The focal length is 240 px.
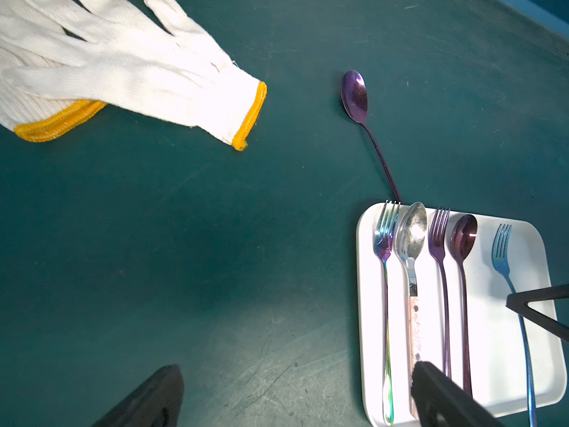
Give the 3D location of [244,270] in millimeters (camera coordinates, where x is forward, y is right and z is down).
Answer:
(220, -36, 49)

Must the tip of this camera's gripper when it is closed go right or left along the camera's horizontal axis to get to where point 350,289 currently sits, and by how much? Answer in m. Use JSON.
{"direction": "right", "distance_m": 0.062}

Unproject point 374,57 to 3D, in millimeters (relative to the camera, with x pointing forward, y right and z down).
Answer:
(318, 120, -193)

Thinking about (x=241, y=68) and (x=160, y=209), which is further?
(x=241, y=68)

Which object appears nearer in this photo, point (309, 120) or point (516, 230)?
point (309, 120)

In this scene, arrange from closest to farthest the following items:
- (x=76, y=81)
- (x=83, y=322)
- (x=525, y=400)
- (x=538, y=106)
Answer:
(x=83, y=322) → (x=76, y=81) → (x=525, y=400) → (x=538, y=106)

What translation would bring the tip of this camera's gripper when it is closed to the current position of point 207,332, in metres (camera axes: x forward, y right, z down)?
(0.109, -0.070, 0.040)

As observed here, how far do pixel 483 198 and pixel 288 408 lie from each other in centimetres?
34.8

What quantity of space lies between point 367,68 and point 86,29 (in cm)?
29.5

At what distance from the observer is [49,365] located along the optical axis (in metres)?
0.17

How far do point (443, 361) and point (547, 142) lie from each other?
1.327 ft

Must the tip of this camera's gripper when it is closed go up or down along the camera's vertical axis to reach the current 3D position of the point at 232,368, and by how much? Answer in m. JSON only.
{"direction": "down", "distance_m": 0.069}

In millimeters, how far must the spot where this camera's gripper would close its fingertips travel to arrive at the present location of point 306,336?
139

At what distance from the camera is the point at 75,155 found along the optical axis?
20.8 cm

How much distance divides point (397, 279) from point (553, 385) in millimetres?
263

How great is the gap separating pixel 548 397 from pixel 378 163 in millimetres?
348

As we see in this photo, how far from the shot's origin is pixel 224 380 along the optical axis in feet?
0.65

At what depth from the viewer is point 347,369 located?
0.22m

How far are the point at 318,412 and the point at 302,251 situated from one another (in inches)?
5.35

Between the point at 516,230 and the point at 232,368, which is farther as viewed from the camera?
the point at 516,230

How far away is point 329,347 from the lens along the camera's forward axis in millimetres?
223

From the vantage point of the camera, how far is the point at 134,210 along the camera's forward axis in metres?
0.21

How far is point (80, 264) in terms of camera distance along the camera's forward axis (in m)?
0.19

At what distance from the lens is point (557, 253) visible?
13.11 inches

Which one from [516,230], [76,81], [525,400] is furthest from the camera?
[516,230]

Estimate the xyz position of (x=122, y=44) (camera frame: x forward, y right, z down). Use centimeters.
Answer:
(23.3, -14.6, -14.4)

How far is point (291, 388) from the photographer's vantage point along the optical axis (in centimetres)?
20.8
